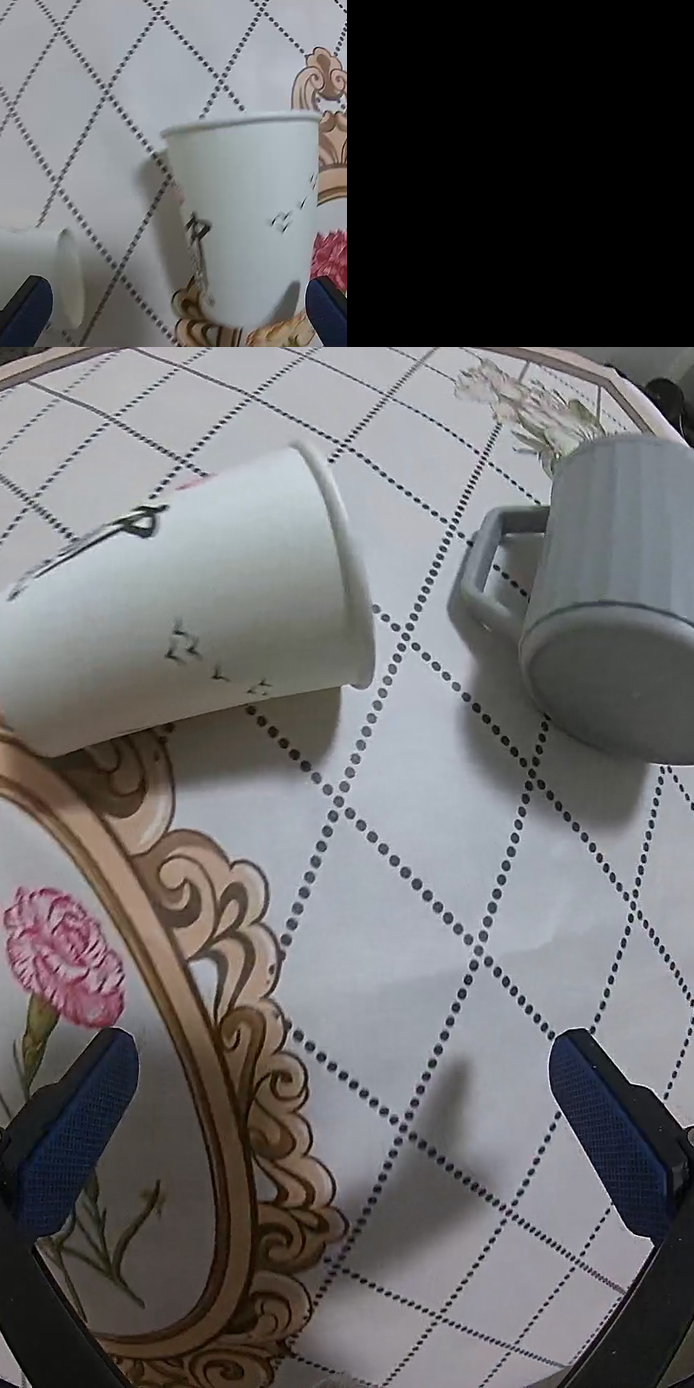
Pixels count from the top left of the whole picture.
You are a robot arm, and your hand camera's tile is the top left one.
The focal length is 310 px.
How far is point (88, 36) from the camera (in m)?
0.180
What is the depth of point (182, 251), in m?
0.174
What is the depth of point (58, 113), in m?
0.179
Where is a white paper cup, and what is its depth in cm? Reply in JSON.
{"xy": [246, 219], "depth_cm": 11.2}
